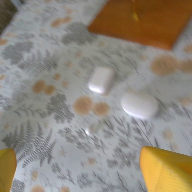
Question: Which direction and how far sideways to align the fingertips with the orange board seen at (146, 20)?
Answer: With respect to the gripper tips, the lateral displacement of the orange board seen at (146, 20) is 154 millimeters right.

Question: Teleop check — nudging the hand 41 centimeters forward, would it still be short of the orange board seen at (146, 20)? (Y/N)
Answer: N

